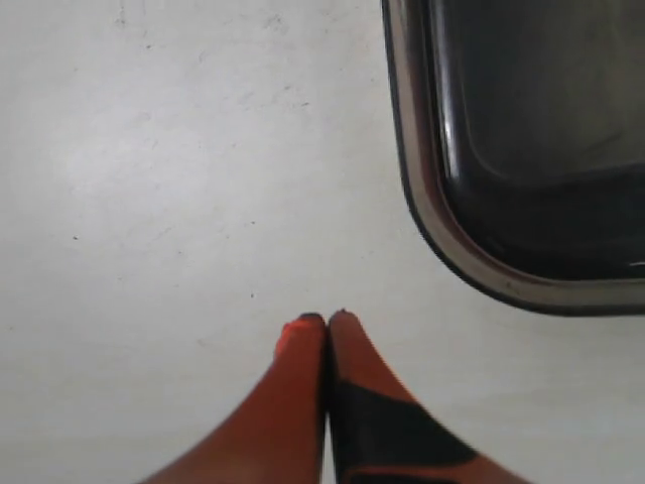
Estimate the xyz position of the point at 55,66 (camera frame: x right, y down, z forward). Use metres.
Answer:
(-0.114, -0.066, 0.215)

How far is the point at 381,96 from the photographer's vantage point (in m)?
0.193

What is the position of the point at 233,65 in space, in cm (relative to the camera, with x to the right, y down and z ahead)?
(-3.5, -6.2, 20.0)

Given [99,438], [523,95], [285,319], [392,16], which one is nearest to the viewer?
[392,16]

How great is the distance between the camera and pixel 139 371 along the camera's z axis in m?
0.248

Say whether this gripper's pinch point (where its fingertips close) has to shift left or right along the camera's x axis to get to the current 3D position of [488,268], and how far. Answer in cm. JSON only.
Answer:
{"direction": "right", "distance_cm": 4.2}

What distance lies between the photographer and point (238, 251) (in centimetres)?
22.1

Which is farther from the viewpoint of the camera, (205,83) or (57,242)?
(57,242)

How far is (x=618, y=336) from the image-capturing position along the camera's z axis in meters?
0.200

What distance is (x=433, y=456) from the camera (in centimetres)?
6.4

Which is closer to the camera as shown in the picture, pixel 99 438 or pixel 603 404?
pixel 603 404

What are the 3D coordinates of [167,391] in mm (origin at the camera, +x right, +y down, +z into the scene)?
(-76, 85, 248)

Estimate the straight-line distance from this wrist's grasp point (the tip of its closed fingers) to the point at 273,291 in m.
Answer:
0.106

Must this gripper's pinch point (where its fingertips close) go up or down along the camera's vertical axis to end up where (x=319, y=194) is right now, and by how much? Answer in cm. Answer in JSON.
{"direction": "up", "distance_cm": 4.3}

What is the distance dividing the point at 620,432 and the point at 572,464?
25 millimetres

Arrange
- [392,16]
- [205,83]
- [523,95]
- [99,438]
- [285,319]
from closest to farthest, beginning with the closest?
[392,16], [523,95], [205,83], [285,319], [99,438]

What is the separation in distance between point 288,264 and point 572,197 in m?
0.116

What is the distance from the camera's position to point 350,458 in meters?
0.065

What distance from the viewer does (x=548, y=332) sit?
205mm

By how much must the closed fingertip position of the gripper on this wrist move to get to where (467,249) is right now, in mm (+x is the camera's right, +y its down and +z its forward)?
(37, -24, 11)

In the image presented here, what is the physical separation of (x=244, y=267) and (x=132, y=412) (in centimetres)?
10.4

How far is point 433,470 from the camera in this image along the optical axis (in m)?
0.060

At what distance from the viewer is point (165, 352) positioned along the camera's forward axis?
0.242 metres

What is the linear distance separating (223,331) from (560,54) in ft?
0.591

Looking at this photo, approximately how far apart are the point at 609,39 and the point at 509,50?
0.109 ft

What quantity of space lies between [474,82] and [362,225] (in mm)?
70

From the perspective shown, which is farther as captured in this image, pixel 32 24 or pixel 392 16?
pixel 32 24
